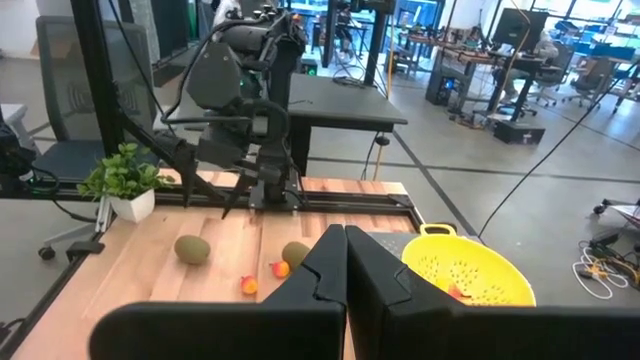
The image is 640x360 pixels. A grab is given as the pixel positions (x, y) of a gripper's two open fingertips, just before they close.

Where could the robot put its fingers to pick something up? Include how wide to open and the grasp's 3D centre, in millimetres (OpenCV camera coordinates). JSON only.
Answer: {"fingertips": [[236, 289], [261, 288]], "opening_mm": 47, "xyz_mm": [-130, 198, 608]}

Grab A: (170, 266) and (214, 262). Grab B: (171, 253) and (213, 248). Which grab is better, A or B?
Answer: B

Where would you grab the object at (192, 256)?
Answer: [[171, 252], [214, 255]]

